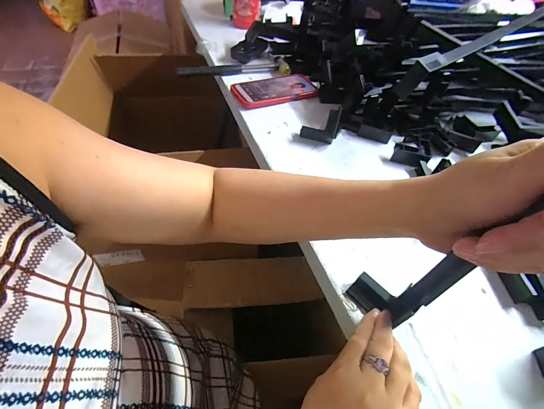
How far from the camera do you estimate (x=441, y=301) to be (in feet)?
0.97

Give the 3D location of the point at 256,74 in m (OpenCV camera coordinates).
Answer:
(-0.033, -0.279, 0.606)

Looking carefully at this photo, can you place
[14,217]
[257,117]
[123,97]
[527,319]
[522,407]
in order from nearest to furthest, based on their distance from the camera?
[14,217]
[522,407]
[527,319]
[257,117]
[123,97]

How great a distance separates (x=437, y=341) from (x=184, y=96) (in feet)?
3.49

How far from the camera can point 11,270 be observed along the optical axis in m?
0.17

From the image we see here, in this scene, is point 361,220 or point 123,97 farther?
point 123,97

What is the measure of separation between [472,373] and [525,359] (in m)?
0.06

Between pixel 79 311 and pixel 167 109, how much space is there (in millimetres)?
1037

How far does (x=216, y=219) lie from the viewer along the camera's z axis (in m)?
0.31

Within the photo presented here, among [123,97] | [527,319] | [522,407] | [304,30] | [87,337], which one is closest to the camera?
[87,337]

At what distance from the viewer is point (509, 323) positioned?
0.972 ft

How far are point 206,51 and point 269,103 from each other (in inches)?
10.42

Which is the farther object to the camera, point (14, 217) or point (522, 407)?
point (522, 407)

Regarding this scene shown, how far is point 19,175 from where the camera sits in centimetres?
17.1

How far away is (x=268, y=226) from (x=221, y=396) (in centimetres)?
32.3

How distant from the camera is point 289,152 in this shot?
17.81 inches

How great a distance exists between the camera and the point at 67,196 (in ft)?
0.65

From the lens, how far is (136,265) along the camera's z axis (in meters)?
0.68

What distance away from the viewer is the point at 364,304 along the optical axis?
287 millimetres

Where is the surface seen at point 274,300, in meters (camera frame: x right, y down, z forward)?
(0.005, 0.241, 0.702)

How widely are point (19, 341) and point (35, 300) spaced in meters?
0.03

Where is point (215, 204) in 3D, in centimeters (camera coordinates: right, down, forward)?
(-6.1, 0.0, 30.3)

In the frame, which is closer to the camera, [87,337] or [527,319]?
[87,337]
